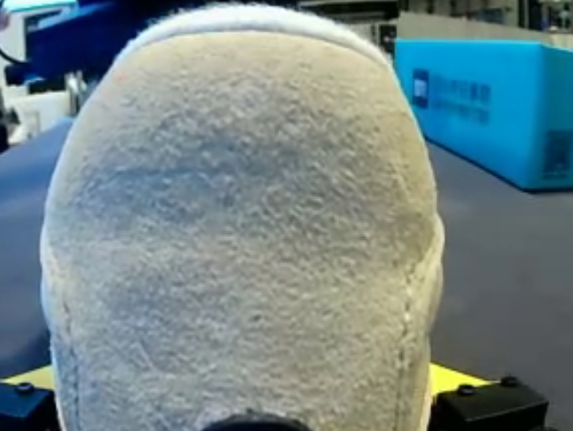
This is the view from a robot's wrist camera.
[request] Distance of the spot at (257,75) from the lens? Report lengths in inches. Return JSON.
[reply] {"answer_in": 2.3}
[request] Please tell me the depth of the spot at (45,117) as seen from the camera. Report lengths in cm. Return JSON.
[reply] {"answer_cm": 369.9}
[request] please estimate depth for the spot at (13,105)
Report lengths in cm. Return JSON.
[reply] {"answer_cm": 358.0}
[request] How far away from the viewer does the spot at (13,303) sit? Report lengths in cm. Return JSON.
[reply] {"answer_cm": 19.2}
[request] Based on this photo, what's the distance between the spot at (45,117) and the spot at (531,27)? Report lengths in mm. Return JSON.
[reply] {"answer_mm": 6480}
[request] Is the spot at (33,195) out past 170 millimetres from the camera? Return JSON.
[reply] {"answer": true}
